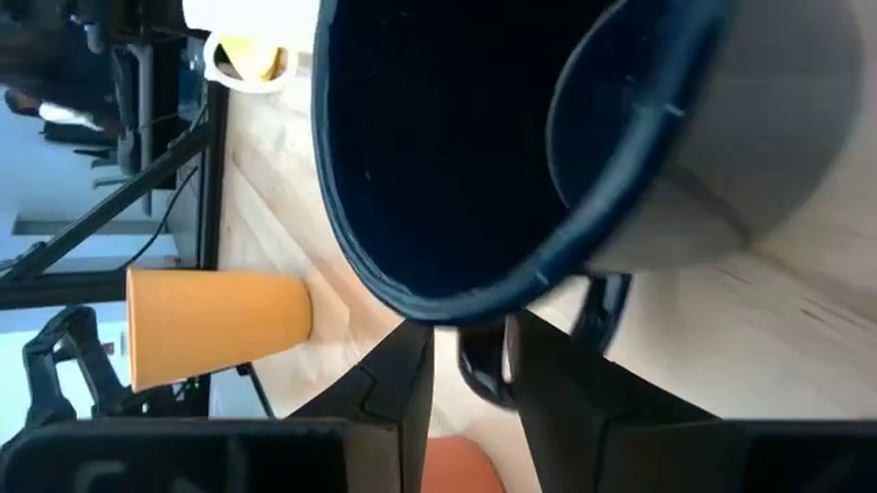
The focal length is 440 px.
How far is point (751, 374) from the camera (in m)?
0.117
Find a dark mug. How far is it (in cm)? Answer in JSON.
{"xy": [562, 137], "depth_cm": 14.0}
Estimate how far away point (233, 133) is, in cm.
55.7
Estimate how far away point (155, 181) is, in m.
0.570
